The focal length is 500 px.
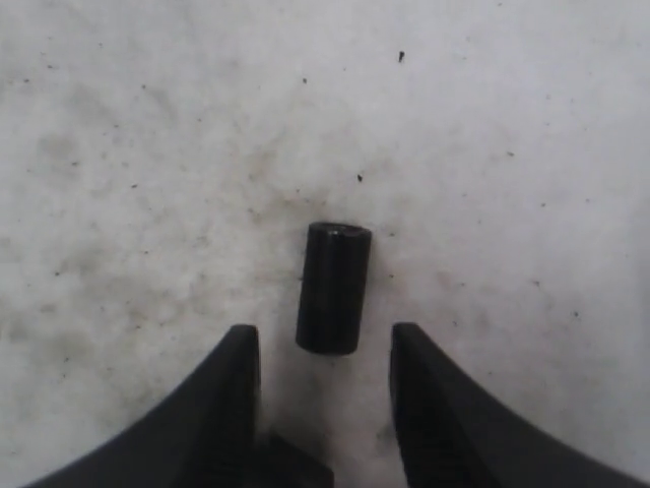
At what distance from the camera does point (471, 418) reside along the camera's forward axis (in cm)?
7.7

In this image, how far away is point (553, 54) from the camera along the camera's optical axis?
0.141 m

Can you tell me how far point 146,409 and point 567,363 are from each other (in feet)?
0.418

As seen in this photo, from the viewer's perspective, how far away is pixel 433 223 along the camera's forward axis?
146mm

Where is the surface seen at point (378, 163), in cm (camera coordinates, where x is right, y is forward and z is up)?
(1.5, 14.4, 1.7)

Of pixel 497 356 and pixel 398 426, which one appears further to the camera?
pixel 497 356

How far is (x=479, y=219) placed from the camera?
5.75 inches

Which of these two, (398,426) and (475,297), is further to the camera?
(475,297)

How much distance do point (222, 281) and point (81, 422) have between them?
0.061 metres

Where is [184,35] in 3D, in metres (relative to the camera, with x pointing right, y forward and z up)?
(-0.039, 0.139, 0.052)

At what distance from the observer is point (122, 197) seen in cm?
14.3

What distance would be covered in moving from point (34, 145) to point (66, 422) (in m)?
0.082

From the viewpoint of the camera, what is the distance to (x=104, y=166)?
14.2 centimetres

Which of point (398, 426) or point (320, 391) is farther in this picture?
point (320, 391)

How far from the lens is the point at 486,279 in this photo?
148mm

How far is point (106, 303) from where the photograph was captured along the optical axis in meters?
0.147

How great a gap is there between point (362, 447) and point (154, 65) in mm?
128
